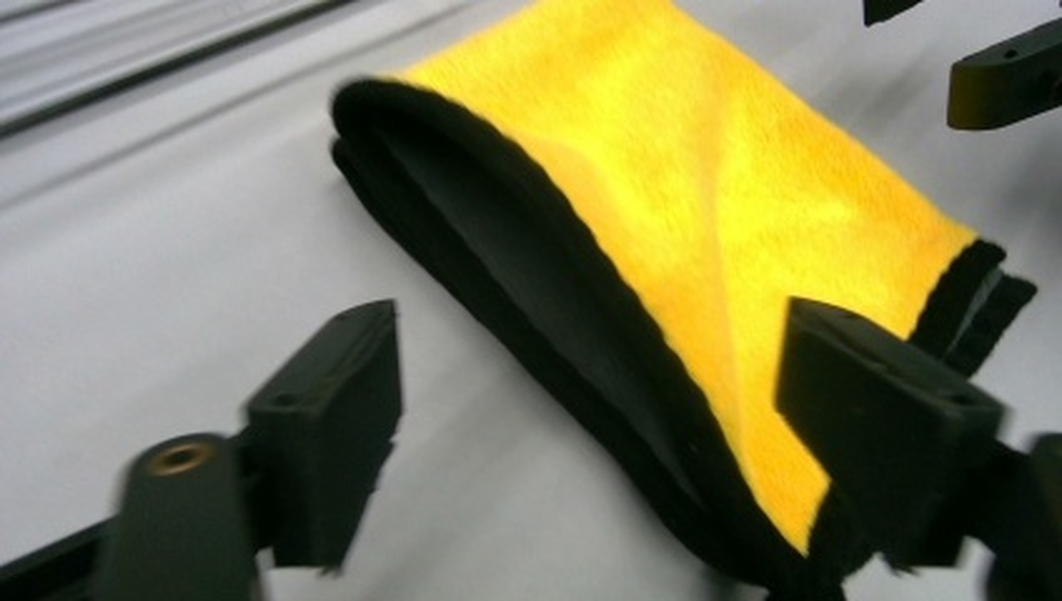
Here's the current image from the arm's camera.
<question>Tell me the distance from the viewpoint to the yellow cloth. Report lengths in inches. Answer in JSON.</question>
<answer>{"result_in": 7.3}</answer>
